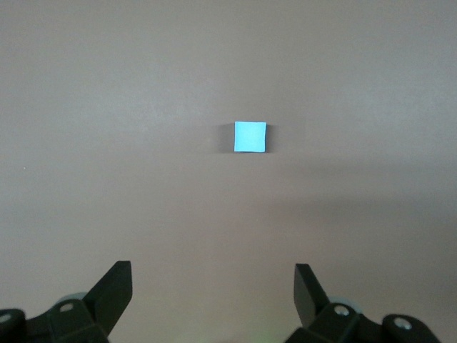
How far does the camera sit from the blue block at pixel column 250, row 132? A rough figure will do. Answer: 22 in
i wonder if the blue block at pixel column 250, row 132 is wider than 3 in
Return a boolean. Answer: False
